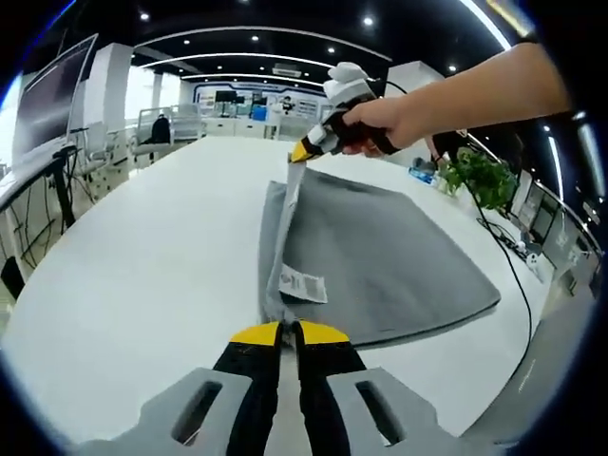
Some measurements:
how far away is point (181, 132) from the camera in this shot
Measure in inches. 83.0 inches
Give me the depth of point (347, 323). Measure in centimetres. 15.8 centimetres
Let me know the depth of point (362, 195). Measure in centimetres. 43.6 centimetres
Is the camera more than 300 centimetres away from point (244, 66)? yes
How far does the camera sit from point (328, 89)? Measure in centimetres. 25.7 centimetres
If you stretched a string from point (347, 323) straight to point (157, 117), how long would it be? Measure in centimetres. 299.1 centimetres
